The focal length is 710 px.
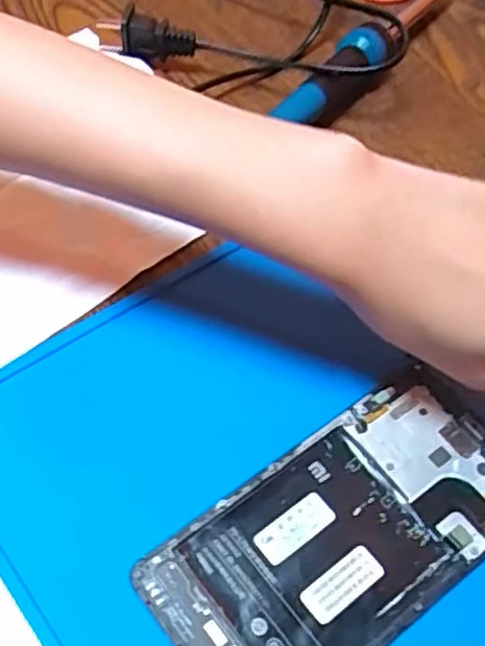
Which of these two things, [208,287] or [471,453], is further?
[208,287]

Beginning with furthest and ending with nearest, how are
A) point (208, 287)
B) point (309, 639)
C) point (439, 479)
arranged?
point (208, 287)
point (439, 479)
point (309, 639)

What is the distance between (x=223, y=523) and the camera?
25.3 centimetres

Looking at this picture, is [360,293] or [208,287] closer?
[360,293]

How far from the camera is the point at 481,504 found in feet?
0.89

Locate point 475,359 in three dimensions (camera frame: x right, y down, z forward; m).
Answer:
(0.078, 0.013, 0.247)

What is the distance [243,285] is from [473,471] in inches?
4.87

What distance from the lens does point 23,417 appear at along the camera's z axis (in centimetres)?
27.5

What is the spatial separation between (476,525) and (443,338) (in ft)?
0.24

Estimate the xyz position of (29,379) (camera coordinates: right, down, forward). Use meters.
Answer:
(-0.087, 0.023, 0.282)

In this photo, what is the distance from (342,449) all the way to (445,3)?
0.32m

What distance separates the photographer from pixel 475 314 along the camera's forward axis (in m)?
0.24

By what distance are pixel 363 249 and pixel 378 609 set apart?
12.3cm

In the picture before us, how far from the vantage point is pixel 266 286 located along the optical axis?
32.6 centimetres

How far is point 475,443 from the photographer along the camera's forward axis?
28.4cm

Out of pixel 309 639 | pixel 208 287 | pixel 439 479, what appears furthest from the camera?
pixel 208 287

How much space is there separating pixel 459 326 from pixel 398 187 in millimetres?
50

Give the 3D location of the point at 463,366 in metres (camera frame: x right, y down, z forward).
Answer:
(0.076, 0.016, 0.253)

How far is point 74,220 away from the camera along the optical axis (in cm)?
32.5

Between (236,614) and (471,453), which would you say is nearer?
(236,614)

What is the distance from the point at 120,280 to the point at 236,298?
5.2cm

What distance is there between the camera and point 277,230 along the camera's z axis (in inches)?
9.26

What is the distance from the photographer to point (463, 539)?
262mm
